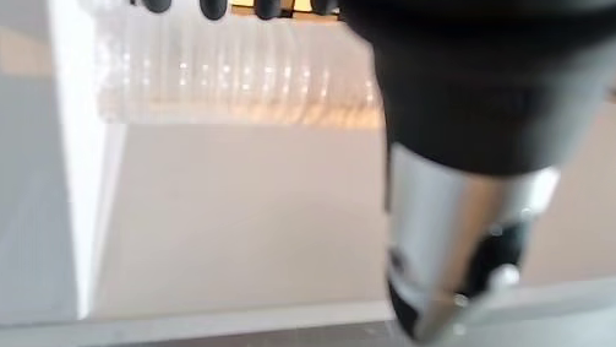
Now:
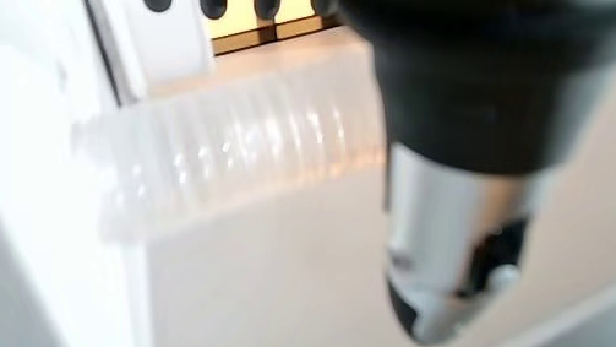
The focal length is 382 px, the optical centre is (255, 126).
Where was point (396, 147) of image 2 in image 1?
on the gripper
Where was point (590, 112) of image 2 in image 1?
on the gripper
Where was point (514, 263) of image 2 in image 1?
on the gripper
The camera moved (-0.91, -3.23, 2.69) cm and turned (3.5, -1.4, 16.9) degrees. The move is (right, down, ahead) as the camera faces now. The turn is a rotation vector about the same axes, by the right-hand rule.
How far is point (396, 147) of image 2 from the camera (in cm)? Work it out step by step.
Match in image 1: it moves with the camera, so can't triangulate
Estimated depth ≈ 7.4 cm
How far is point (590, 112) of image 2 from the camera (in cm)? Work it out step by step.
Match in image 1: it moves with the camera, so can't triangulate
Estimated depth ≈ 6.0 cm
